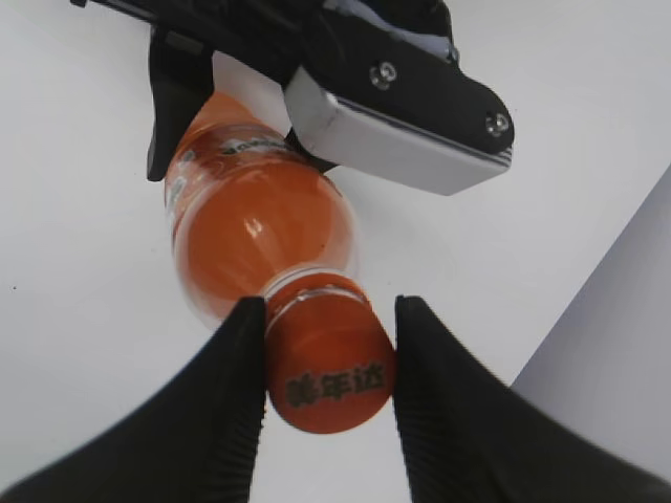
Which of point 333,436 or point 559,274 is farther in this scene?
point 559,274

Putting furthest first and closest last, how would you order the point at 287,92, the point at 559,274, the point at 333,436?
the point at 559,274 > the point at 333,436 > the point at 287,92

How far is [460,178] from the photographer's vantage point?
16.4cm

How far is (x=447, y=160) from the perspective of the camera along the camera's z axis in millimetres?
154

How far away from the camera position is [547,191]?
17.13 inches

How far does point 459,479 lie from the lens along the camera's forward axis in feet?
0.218

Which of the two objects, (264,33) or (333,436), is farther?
(333,436)

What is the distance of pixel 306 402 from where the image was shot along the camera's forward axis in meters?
0.107

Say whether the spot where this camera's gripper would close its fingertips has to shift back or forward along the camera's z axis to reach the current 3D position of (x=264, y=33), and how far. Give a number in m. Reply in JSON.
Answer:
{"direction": "forward", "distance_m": 0.051}

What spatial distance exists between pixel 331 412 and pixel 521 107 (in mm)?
349

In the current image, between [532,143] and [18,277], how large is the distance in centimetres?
37.3

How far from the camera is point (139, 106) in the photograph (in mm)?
301

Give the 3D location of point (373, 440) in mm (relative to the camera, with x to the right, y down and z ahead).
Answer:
(32, 184, 457)

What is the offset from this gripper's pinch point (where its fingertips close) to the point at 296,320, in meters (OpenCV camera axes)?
(-0.008, -0.007, -0.010)

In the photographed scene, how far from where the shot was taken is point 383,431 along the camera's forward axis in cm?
45.7

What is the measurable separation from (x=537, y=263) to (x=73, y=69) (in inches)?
15.08

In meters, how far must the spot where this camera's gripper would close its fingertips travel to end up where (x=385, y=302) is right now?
0.294

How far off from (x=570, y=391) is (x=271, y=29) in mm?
579

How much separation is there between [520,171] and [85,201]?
0.318 m

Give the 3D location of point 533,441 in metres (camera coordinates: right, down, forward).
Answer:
(0.025, 0.027, 0.067)

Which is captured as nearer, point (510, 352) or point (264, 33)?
point (264, 33)

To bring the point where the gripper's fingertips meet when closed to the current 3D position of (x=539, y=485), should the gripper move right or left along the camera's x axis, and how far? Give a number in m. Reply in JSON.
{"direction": "right", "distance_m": 0.023}

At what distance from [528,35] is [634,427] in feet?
1.419

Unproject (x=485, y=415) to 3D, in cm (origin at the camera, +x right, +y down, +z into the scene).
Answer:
(2.1, 2.6, 7.4)

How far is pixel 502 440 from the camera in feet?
0.221

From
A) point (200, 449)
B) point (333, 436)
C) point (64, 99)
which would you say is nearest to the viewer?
point (200, 449)

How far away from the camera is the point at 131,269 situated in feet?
1.083
